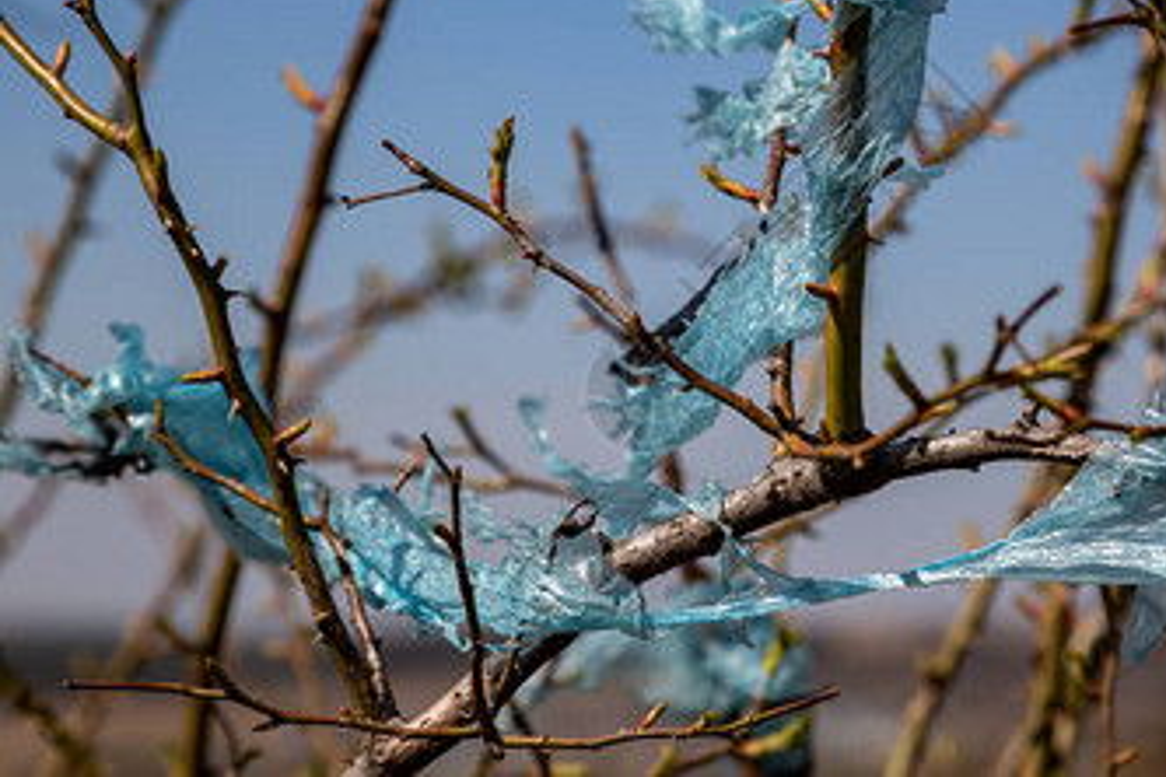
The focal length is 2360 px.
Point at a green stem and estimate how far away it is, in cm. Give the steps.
Pixel: (852, 243)
Edges: (842, 442), (852, 5)
Size in pixels = sqrt((852 - 842)^2 + (442 - 5)^2) = 437 px
Actual size: about 14.1 cm
Distance = focal length * actual size / size in pixels = 2360 * 14.1 / 437 = 76.1 cm
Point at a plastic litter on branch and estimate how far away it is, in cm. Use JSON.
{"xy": [835, 145], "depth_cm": 76.4}
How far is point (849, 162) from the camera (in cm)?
76.4
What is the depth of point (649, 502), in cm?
78.7
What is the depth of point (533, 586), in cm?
77.2
